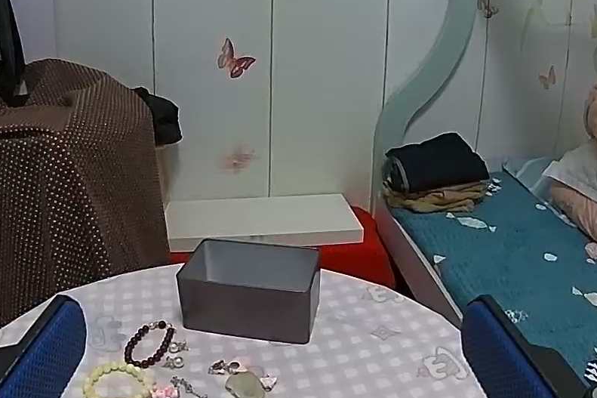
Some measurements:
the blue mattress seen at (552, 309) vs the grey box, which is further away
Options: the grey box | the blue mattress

the blue mattress

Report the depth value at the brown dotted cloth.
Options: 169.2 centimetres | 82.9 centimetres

82.9 centimetres

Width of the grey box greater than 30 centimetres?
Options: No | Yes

No

